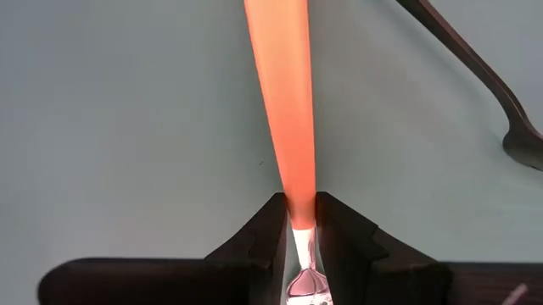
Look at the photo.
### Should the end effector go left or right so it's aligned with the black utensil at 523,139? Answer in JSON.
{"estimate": "right"}

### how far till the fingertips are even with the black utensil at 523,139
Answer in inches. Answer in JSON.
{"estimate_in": 0.4}

